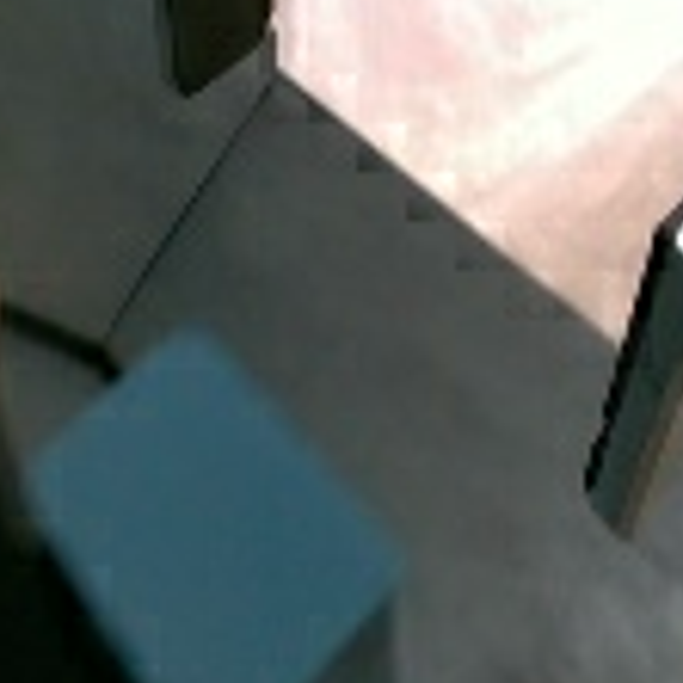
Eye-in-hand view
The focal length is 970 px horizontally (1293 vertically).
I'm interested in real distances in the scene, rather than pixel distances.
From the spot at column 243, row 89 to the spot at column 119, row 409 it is 0.46 m.
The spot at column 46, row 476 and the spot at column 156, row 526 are 0.02 m apart.
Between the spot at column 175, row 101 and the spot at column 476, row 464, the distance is 0.23 m.
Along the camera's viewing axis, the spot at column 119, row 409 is 0.14 m out.
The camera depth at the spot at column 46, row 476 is 0.14 m.
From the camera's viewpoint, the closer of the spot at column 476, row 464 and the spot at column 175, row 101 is the spot at column 476, row 464.
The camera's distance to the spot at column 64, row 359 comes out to 0.44 m.
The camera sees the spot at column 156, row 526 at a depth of 0.13 m.
